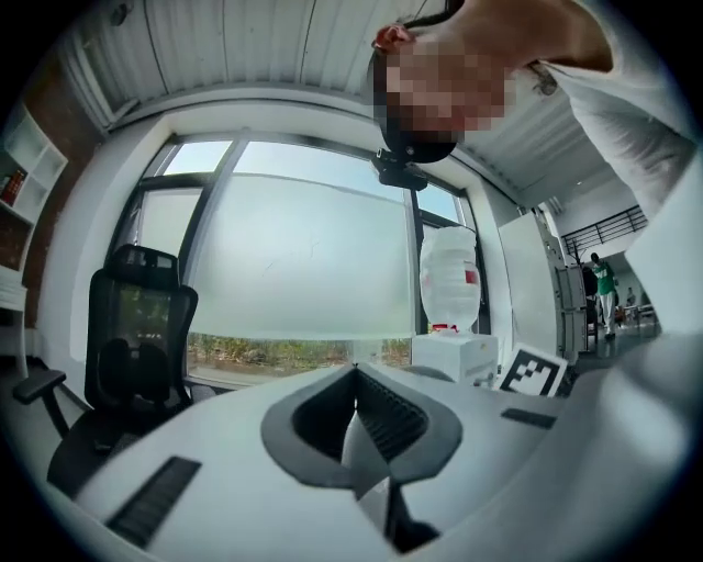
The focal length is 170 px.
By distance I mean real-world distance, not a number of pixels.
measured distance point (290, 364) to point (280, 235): 90.3 cm
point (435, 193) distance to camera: 164.0 cm
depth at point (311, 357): 105.2 cm
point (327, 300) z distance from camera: 112.4 cm
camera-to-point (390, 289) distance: 125.9 cm
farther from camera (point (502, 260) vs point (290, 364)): Point (502, 260)
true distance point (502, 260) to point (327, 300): 169.4 cm
